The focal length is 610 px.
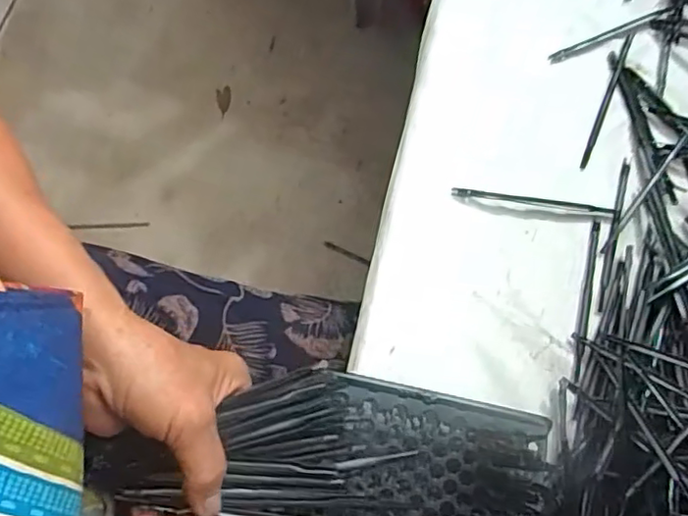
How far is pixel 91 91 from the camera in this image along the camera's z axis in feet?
3.676

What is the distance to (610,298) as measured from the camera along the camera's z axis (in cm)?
46.9

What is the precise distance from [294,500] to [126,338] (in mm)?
128

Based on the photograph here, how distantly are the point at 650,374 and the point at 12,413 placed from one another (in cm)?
39.5

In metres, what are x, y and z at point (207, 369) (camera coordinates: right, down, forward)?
(-0.074, 0.060, 0.333)

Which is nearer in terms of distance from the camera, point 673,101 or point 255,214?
point 673,101

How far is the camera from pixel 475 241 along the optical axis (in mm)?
476

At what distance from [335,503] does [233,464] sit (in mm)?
61

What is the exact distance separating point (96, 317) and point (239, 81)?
0.917 metres

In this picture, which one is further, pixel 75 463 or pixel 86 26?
pixel 86 26

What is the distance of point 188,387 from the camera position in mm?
309

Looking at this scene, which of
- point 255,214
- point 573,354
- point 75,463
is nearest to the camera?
point 75,463

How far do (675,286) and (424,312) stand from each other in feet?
0.607

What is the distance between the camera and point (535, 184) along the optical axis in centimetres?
49.2

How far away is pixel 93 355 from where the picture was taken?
297 millimetres

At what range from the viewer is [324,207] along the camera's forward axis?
107.1 centimetres

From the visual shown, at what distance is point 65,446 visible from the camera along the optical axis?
254mm

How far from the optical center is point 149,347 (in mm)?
308

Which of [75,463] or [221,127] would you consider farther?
[221,127]

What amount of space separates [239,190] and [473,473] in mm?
826

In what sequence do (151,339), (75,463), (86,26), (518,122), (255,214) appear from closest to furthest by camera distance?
1. (75,463)
2. (151,339)
3. (518,122)
4. (255,214)
5. (86,26)

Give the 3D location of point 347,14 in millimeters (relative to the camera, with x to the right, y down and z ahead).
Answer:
(8, -472, 1173)

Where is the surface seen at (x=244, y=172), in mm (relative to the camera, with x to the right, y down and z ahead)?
(-180, -156, 1105)
